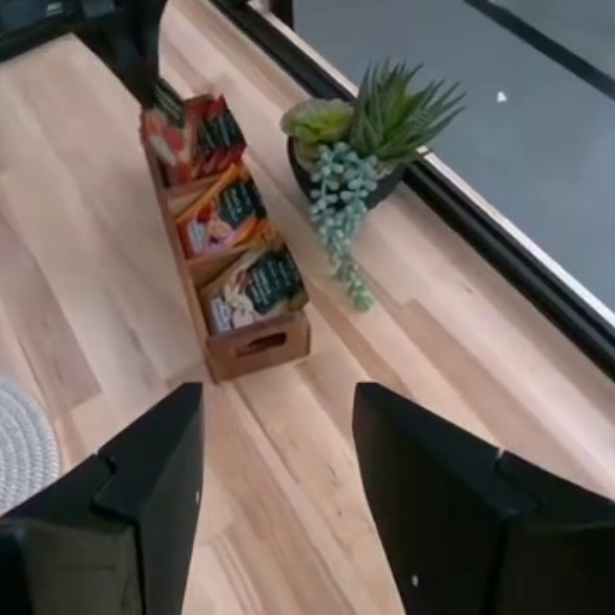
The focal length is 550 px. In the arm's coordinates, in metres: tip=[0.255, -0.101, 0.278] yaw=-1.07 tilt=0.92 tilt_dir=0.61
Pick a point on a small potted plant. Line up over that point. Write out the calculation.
Small potted plant: pixel (356, 142)
Spot straight below the gripper: (318, 572)
Error right in the picture ~ 0.051 m
Error up in the picture ~ 0.282 m
Picture right, in the arm's axes = (cos(yaw), sin(yaw)) = (cos(-1.07), sin(-1.07)) = (0.480, -0.877)
Picture up, in the arm's axes = (-sin(yaw), cos(yaw)) = (0.877, 0.480)
Move = error right * picture right + error up * picture up = 0.051 * (0.480, -0.877) + 0.282 * (0.877, 0.480) = (0.272, 0.091) m
New position = tip + move = (0.255, -0.101) + (0.272, 0.091) = (0.527, -0.010) m
Length of the move = sqrt(0.272**2 + 0.091**2) = 0.287 m
Lined up before the move (within 0.02 m)? 0.287 >= 0.02, so no
